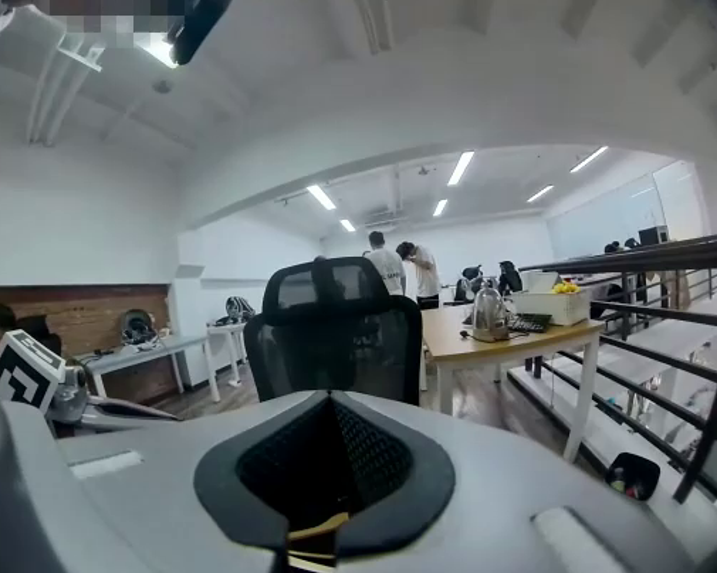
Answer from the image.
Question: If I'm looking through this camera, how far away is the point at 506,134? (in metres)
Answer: It's roughly 1.515 m from the lens.

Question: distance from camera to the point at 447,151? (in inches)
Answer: Somewhere near 68.1 in.

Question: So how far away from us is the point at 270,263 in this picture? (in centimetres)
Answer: I'd estimate 424.9 cm.

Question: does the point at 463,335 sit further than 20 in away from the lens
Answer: yes

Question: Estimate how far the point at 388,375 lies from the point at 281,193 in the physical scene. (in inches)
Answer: My estimate is 82.1 in.

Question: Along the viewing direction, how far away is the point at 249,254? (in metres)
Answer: I'd estimate 3.648 m.

